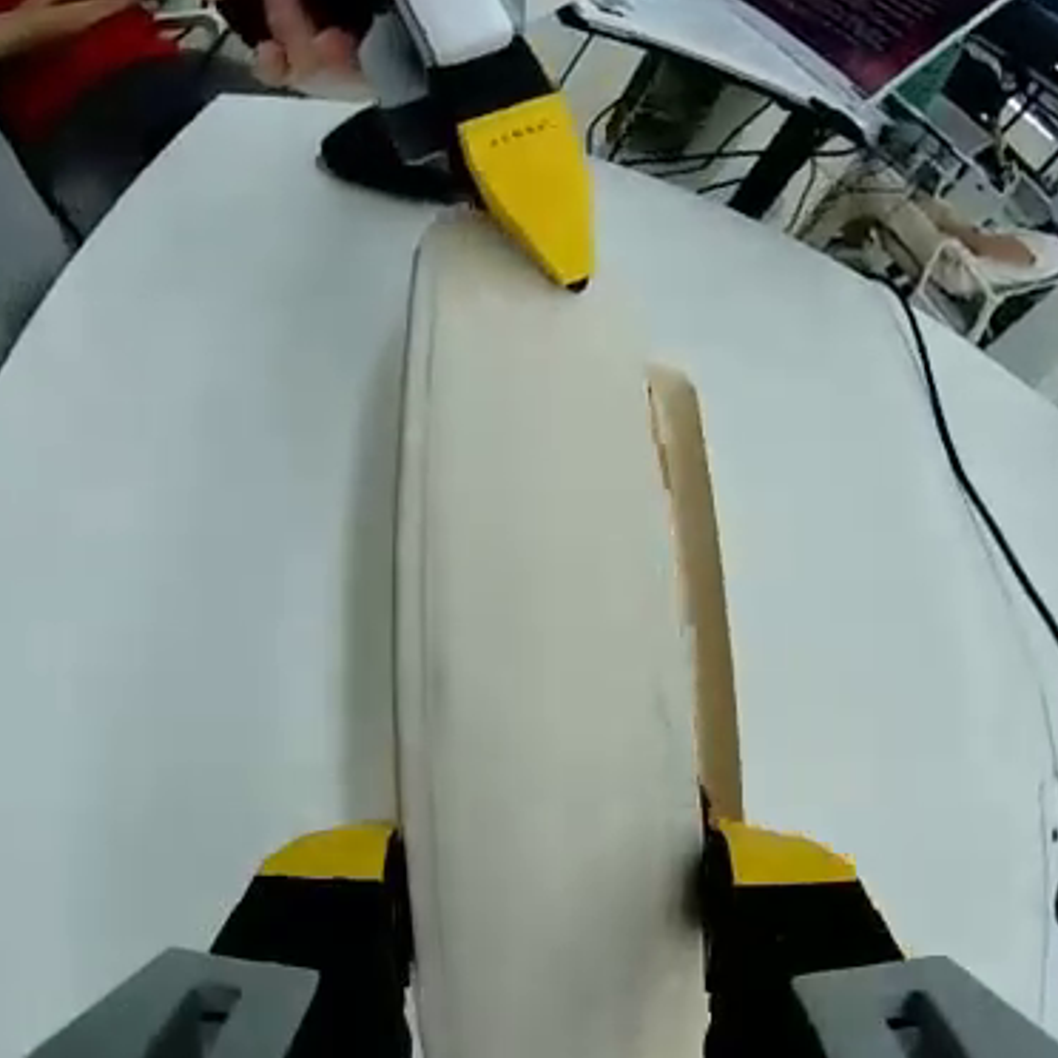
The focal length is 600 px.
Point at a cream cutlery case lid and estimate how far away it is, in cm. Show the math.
Position in the image: (544, 752)
Opposite edges: (400, 715), (693, 710)
Size in pixels = sqrt((693 - 400)^2 + (715 - 710)^2) = 293 px
Physical size: about 5.5 cm
Distance = focal length * physical size / size in pixels = 600 * 5.5 / 293 = 11.3 cm
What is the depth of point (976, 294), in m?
1.509
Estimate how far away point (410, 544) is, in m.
0.113
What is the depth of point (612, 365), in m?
0.131
